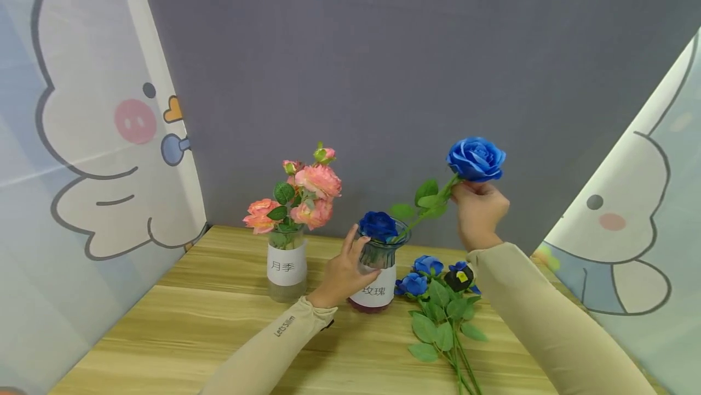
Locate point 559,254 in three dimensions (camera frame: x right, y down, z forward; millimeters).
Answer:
(572, 173, 684)

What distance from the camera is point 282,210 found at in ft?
1.38

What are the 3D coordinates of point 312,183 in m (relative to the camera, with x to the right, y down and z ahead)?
(-0.061, -0.023, 0.369)

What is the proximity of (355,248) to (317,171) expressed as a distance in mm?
158

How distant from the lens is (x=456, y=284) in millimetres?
347

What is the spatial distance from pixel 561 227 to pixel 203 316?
35.09 inches

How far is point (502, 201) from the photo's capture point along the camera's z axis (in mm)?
335

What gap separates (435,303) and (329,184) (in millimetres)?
378

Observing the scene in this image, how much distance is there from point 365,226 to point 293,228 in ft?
0.41

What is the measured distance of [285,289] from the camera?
521mm

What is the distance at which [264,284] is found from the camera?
0.56m

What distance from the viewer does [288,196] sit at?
409 millimetres

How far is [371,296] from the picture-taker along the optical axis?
484 mm

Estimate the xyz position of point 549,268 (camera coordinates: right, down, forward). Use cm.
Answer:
(56.8, 22.5, 71.1)

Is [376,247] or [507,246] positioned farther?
[376,247]

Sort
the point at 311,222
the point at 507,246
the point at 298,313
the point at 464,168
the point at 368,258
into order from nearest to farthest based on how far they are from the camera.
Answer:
1. the point at 507,246
2. the point at 464,168
3. the point at 298,313
4. the point at 311,222
5. the point at 368,258

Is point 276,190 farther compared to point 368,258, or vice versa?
point 368,258

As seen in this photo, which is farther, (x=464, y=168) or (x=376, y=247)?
(x=376, y=247)

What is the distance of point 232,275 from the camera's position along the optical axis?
56.5 centimetres

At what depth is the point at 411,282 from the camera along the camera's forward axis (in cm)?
55.3

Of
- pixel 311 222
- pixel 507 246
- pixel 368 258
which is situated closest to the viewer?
pixel 507 246

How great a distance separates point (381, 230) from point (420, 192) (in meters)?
0.10

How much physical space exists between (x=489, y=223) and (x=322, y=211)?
0.805 feet
